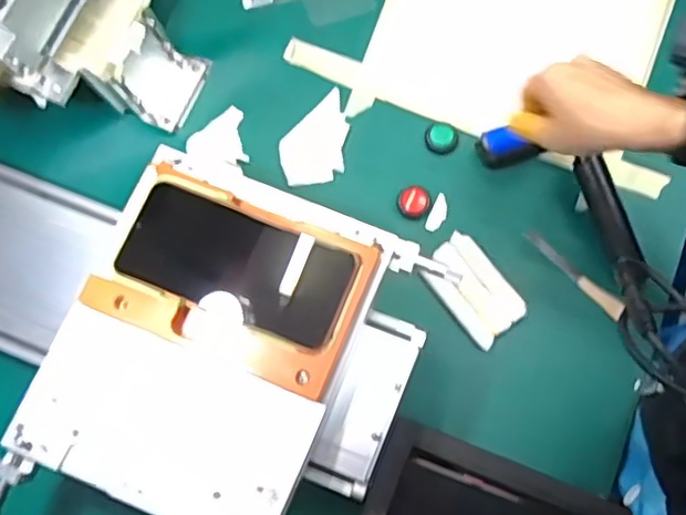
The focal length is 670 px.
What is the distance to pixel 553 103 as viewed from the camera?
1.509 feet

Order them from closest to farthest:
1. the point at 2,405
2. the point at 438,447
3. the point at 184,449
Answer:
the point at 184,449 < the point at 438,447 < the point at 2,405

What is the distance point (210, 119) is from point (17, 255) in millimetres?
207

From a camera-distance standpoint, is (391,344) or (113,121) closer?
(391,344)

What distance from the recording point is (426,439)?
55.0cm

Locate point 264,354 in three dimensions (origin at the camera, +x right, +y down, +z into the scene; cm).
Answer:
(-5.1, 6.6, 47.0)

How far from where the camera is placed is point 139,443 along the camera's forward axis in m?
0.49

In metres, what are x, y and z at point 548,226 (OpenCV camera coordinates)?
(0.191, -0.029, 0.607)

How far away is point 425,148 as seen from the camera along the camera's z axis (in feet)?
2.08

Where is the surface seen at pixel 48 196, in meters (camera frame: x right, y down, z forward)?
(-0.232, -0.049, 0.576)

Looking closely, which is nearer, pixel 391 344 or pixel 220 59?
pixel 391 344

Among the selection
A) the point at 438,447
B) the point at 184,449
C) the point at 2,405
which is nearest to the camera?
the point at 184,449

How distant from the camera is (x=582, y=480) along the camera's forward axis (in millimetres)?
542

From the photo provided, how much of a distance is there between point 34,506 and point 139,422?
17.3cm

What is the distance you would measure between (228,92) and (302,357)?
1.017 feet

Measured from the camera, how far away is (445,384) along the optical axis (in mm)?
570

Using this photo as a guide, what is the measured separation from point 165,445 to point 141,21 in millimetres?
349

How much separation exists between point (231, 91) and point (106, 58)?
0.12 m

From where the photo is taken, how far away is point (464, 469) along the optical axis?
21.29 inches

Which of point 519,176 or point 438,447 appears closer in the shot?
point 438,447

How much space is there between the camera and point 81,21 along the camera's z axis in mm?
565

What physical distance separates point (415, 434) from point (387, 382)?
0.08m

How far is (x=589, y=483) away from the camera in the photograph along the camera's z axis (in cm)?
53.9
